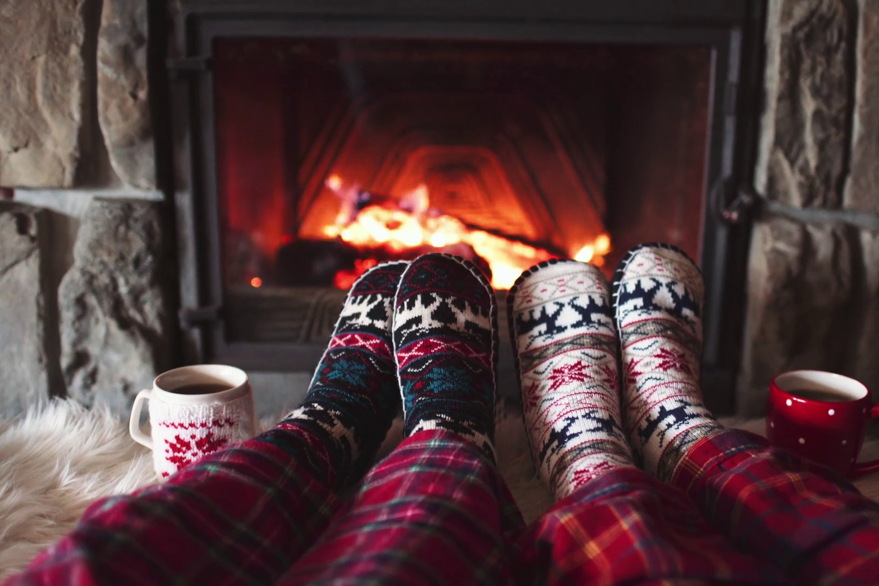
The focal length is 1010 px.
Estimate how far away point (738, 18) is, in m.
1.11
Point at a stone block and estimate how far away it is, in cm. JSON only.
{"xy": [115, 305], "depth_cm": 115.3}
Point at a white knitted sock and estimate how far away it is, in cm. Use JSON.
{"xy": [569, 373], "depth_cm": 100.5}
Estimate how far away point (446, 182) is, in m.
1.30
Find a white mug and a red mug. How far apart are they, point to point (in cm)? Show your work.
White mug: pixel (193, 414), depth: about 85.1 cm
Red mug: pixel (829, 420), depth: about 88.2 cm
Gap across the image: about 54.6 cm
Depth gap = 88.2 - 85.1 = 3.1 cm
Straight-line distance = sqrt(gap across the image^2 + depth gap^2) = sqrt(54.6^2 + 3.1^2) = 54.7 cm
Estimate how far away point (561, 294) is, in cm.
107.9
